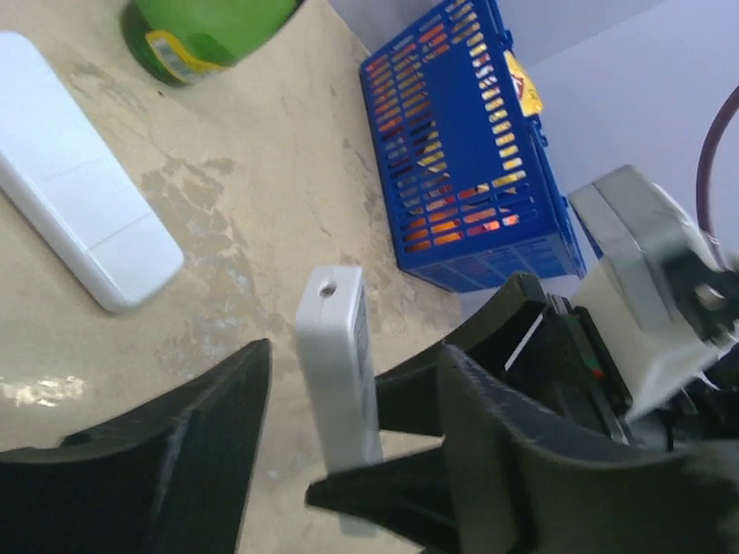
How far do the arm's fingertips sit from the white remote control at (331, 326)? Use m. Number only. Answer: 0.014
